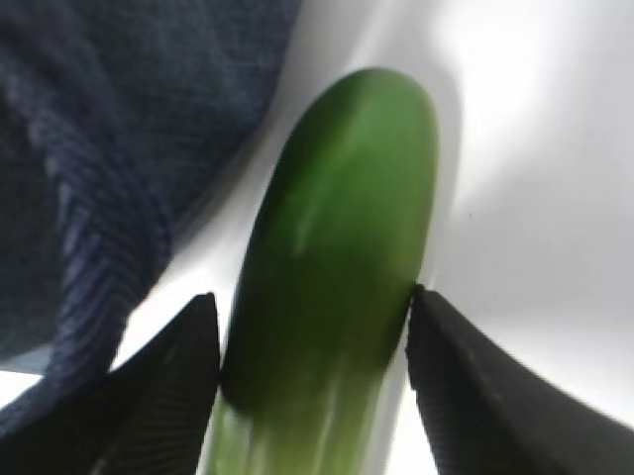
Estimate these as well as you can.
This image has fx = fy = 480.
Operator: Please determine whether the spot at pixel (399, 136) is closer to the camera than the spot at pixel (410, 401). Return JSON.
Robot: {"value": true}
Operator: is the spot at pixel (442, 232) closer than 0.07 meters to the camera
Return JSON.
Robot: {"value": false}
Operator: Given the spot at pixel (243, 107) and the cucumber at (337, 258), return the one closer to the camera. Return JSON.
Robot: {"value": "cucumber at (337, 258)"}
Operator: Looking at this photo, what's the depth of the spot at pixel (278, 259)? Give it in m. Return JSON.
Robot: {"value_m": 0.115}
